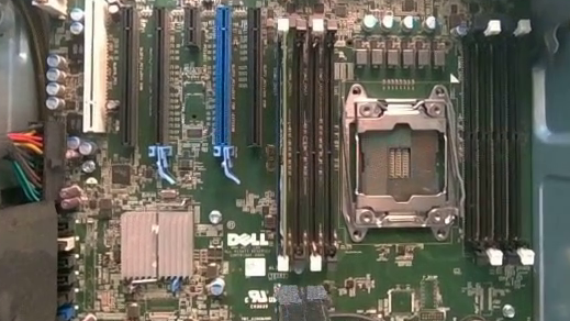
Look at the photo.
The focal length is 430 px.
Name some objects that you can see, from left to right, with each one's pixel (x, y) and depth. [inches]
- black PCIe slot: [130, 32]; 10.9 in
- black PCIe slot: [160, 61]; 10.9 in
- black RAM slot: [192, 35]; 10.9 in
- blue PCIe slot: [223, 150]; 10.8 in
- black PCIe slot: [255, 44]; 11.0 in
- black PCIe slot: [297, 213]; 11.1 in
- black PCIe slot: [314, 228]; 11.1 in
- black PCIe slot: [470, 67]; 11.4 in

